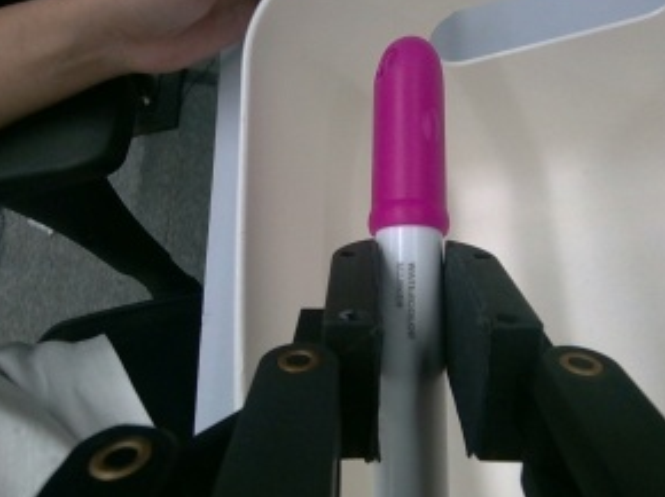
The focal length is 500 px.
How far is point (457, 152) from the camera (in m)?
0.229
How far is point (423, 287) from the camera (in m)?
0.099
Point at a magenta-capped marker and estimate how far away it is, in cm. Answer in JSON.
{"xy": [409, 204], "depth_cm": 10.7}
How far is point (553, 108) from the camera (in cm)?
20.4
